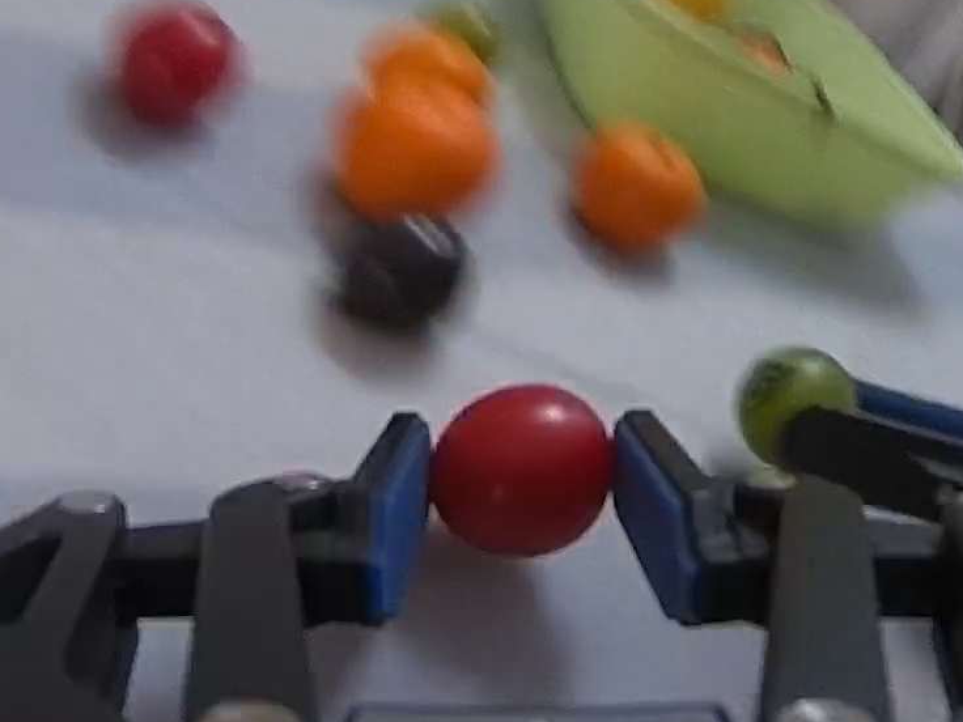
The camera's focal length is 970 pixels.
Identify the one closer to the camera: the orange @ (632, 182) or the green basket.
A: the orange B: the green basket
A
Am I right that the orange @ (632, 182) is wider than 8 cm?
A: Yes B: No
B
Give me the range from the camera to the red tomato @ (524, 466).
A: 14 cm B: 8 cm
A
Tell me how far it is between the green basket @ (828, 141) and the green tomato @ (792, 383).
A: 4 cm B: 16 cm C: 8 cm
B
